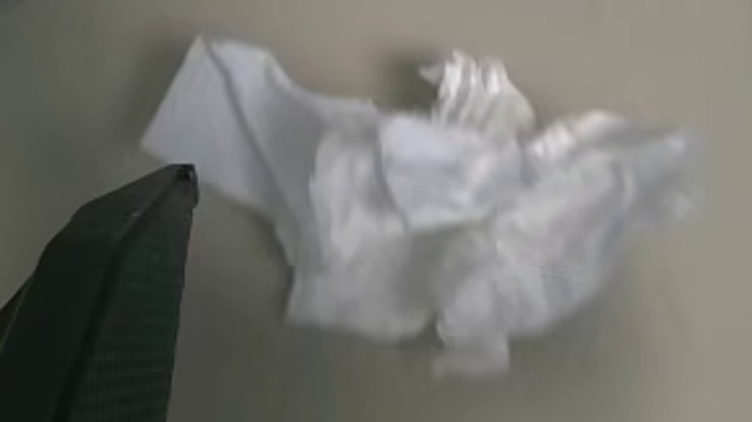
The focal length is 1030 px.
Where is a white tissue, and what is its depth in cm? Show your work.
Position in the image: (480, 225)
Edge pixels: (157, 114), (618, 263)
Span in pixels = sqrt((618 - 157)^2 + (263 - 114)^2) = 484 px
Physical span: about 8.3 cm
Depth = focal length * physical span / span in pixels = 1030 * 8.3 / 484 = 17.7 cm
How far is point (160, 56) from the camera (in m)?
0.18
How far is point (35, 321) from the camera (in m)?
0.09
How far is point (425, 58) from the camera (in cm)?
18.5
